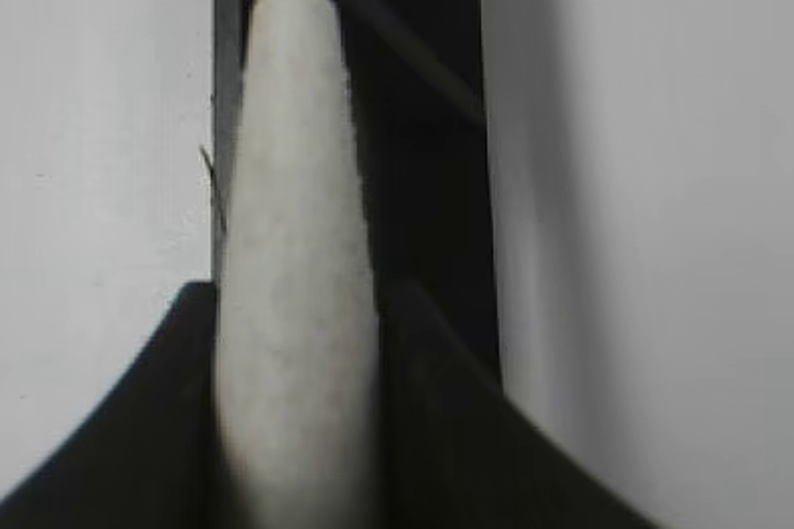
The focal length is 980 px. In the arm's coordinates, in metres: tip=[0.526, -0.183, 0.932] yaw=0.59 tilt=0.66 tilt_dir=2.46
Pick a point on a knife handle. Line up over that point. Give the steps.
Knife handle: pixel (299, 253)
Going straight down, the gripper lands at: (302, 359)
Offset right in the picture ≈ 0.004 m
Offset up in the picture ≈ 0.010 m
Picture right, in the arm's axes = (cos(yaw), sin(yaw)) = (cos(0.59), sin(0.59)) = (0.831, 0.556)
Picture up, in the arm's axes = (-sin(yaw), cos(yaw)) = (-0.556, 0.831)
Move = offset right · picture right + offset up · picture up = 0.004 · (0.831, 0.556) + 0.010 · (-0.556, 0.831) = (-0.002, 0.011) m
Goal = tip + move = (0.526, -0.183) + (-0.002, 0.011) = (0.524, -0.172) m
Length of the move = √((-0.002)² + 0.011²) = 0.011 m
Lined up already (within 0.02 m)? 0.011 < 0.02, so yes
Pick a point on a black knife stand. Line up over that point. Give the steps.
Black knife stand: pixel (420, 11)
Going straight down, the gripper lands at: (302, 359)
Offset right in the picture ≈ 0.003 m
Offset up in the picture ≈ 0.097 m
Picture right, in the arm's axes = (cos(yaw), sin(yaw)) = (cos(0.59), sin(0.59)) = (0.831, 0.556)
Picture up, in the arm's axes = (-sin(yaw), cos(yaw)) = (-0.556, 0.831)
Move = offset right · picture right + offset up · picture up = 0.003 · (0.831, 0.556) + 0.097 · (-0.556, 0.831) = (-0.051, 0.082) m
Goal = tip + move = (0.526, -0.183) + (-0.051, 0.082) = (0.475, -0.101) m
Length of the move = √((-0.051)² + 0.082²) = 0.097 m
Lined up already (within 0.02 m)? 0.097 ≥ 0.02, so no
